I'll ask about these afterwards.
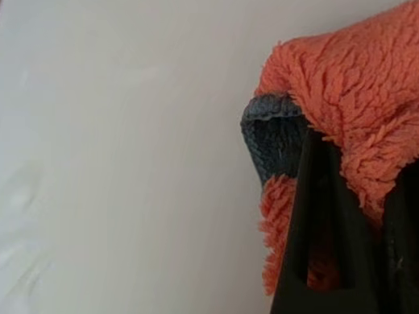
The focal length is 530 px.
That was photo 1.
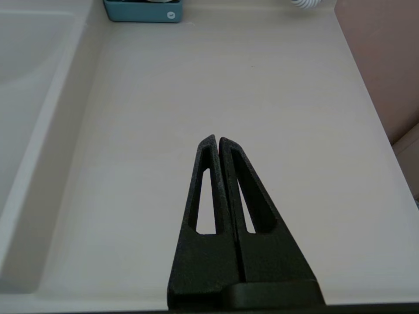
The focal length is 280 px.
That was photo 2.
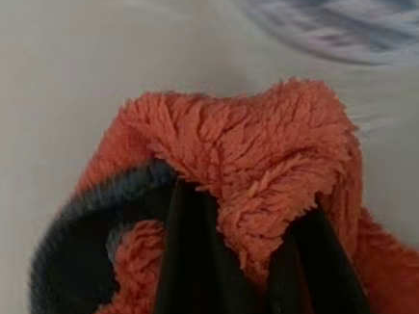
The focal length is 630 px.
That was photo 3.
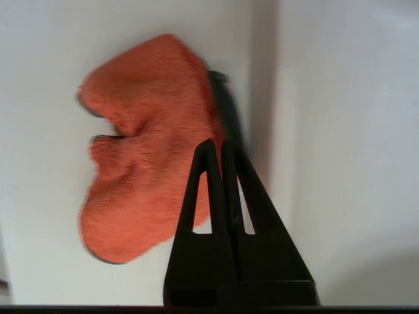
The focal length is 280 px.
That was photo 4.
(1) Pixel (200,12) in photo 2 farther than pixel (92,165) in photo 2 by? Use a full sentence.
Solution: Depth-wise, pixel (200,12) in photo 2 exceeds pixel (92,165) in photo 2 by 13.2 centimetres.
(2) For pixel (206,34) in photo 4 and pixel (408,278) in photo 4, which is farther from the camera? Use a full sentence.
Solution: Comparing pixel (408,278) in photo 4 and pixel (206,34) in photo 4, the more distant object is pixel (408,278) in photo 4.
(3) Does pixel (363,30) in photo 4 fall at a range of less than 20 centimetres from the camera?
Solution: No.
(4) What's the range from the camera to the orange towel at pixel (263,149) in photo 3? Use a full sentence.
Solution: Seen from the camera, the orange towel at pixel (263,149) in photo 3 lies at a depth of 10.5 centimetres.
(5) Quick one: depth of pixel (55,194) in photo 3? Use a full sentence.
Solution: Measured from the camera, pixel (55,194) in photo 3 is 16.2 centimetres away.
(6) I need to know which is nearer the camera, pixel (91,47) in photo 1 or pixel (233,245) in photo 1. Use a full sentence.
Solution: Of pixel (233,245) in photo 1 and pixel (91,47) in photo 1, the one nearer the lens is pixel (233,245) in photo 1.
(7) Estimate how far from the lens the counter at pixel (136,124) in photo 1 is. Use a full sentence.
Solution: The z-distance from the camera to the counter at pixel (136,124) in photo 1 is 14.8 centimetres.
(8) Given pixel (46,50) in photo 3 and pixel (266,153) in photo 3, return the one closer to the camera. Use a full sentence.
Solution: For pixel (46,50) in photo 3 versus pixel (266,153) in photo 3, closer to the camera is pixel (266,153) in photo 3.
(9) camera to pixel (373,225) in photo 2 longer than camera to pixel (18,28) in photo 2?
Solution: No.
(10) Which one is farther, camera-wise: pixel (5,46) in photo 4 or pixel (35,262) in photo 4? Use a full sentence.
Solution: When pixel (5,46) in photo 4 and pixel (35,262) in photo 4 are compared by camera distance, the farther is pixel (35,262) in photo 4.
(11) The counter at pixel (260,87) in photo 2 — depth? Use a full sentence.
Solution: The counter at pixel (260,87) in photo 2 is at a depth of 37.2 centimetres.
